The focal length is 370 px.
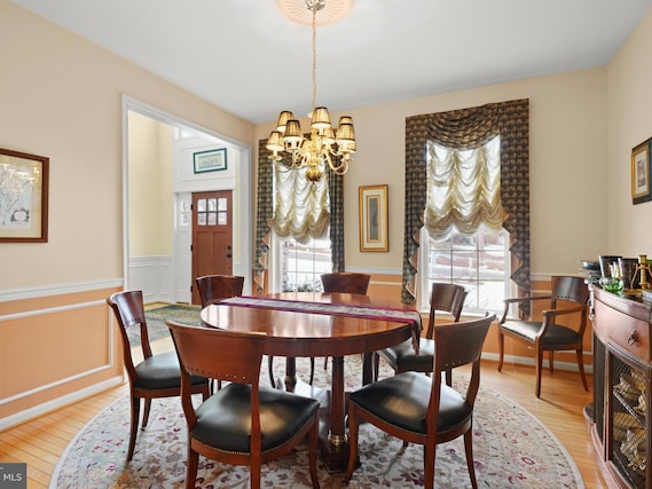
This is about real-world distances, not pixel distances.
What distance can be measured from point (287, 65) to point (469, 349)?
296cm

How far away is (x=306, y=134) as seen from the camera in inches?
182

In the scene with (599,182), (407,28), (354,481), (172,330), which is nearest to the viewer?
(172,330)

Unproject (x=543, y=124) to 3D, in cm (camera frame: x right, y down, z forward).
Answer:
(214, -118, 374)

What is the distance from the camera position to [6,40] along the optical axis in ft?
8.09

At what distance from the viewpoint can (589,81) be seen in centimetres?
359

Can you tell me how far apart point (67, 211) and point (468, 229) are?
145 inches

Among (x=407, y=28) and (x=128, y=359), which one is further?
(x=407, y=28)

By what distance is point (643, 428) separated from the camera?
1743 mm

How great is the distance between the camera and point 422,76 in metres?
3.72

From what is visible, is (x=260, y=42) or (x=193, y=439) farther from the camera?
(x=260, y=42)

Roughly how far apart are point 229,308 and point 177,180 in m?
5.10

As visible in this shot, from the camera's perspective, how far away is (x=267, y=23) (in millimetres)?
2784

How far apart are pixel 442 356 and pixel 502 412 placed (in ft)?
5.26

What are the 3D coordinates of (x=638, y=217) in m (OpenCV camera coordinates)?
(2.33, -0.21, 2.87)

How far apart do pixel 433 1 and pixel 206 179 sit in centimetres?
485

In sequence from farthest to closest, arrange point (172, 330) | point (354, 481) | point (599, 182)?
point (599, 182) → point (354, 481) → point (172, 330)

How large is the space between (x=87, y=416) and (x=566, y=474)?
3.09 m

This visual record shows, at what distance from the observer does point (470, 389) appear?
185 cm

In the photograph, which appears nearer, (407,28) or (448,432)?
(448,432)

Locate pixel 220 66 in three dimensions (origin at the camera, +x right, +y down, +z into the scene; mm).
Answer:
(-995, -1671, 3476)

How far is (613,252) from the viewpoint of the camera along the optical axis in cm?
341

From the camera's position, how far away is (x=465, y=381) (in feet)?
11.3
